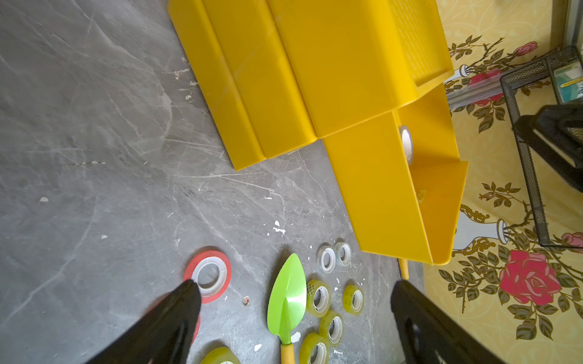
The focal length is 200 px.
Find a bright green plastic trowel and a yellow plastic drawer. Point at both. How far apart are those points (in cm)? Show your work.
Bright green plastic trowel: pixel (286, 308), depth ≈ 29.5 cm
Yellow plastic drawer: pixel (401, 200), depth ≈ 14.1 cm
Difference in the image plane ≈ 18.5 cm
Depth difference = 29.5 - 14.1 = 15.4 cm
Straight-line distance = √(difference in the image plane² + depth difference²) = √(18.5² + 15.4²) = 24.1 cm
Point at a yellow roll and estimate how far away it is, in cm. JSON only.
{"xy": [353, 298], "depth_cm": 40.3}
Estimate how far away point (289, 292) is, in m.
0.303
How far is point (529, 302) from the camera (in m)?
0.534
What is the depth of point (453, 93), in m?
0.725
